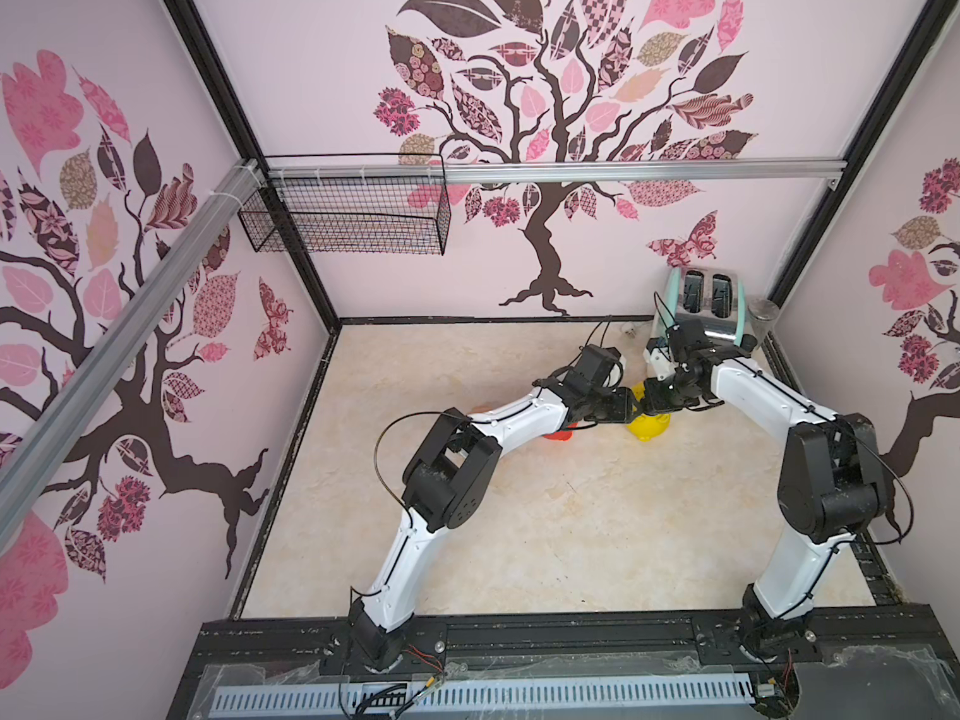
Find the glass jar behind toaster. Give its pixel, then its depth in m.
(760, 315), 1.044 m
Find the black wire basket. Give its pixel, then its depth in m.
(276, 215), 0.992 m
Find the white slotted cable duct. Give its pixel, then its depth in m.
(702, 691), 0.714 m
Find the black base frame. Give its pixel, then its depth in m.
(906, 666), 0.735 m
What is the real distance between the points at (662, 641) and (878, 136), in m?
1.015
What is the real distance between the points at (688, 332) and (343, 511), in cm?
74.4
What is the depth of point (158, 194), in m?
0.691
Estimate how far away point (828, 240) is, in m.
1.054
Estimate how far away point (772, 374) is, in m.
1.125
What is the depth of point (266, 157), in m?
0.913
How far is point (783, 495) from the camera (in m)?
0.544
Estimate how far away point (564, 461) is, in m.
0.977
